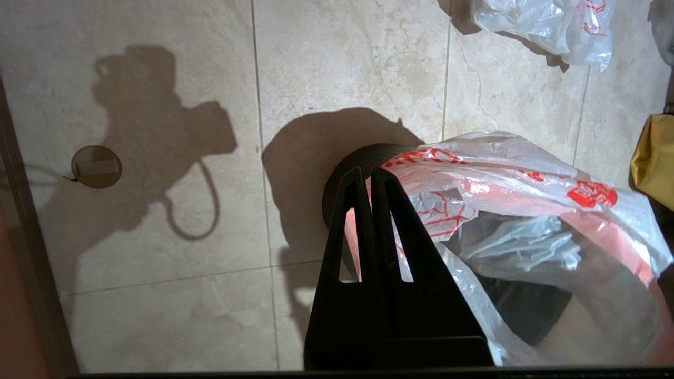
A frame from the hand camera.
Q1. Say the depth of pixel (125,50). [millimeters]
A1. Estimated at 435 mm.

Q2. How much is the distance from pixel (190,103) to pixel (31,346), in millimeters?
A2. I get 381 mm.

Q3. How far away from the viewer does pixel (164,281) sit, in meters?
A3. About 0.525 m from the camera.

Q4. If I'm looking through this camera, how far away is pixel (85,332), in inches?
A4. Looks like 20.3 in.

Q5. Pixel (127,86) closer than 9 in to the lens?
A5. nope

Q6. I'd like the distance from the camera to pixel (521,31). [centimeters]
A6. Pixel (521,31) sits about 52.0 cm away.

